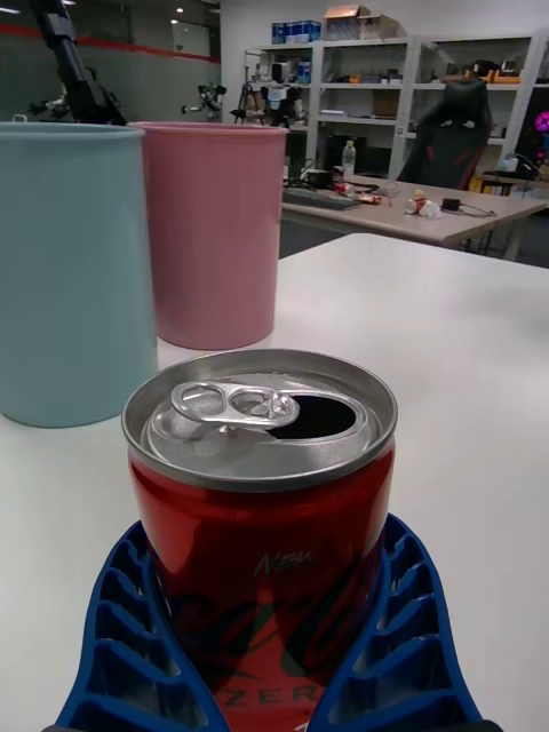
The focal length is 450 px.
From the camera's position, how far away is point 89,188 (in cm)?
30.0

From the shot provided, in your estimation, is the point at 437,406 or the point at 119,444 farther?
the point at 437,406

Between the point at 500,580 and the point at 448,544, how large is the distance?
0.110ft

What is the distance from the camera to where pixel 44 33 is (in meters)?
0.586

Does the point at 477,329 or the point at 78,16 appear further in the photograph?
the point at 78,16

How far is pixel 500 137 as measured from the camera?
18.623 feet

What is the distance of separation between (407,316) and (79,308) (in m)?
0.432

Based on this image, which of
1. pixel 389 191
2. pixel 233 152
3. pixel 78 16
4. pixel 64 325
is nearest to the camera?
pixel 64 325

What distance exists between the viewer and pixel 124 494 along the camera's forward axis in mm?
314

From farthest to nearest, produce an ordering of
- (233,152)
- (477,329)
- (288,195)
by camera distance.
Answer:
(288,195) > (477,329) > (233,152)

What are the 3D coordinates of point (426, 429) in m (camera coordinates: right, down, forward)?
(0.134, 0.053, 0.391)

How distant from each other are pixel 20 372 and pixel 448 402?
14.82 inches

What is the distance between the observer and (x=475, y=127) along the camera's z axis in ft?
8.855

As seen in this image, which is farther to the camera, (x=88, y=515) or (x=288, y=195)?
(x=288, y=195)

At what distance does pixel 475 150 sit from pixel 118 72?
589.0 cm

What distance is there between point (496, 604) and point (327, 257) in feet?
2.230

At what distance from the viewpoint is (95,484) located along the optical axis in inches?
12.67

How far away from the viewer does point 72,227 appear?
11.93 inches

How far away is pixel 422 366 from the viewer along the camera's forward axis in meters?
0.491

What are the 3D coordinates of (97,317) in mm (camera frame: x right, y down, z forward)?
(-134, -39, 345)

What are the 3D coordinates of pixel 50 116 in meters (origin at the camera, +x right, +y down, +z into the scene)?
(-2.514, -2.867, 5.047)

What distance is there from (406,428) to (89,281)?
284 mm

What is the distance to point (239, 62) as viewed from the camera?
7.366m
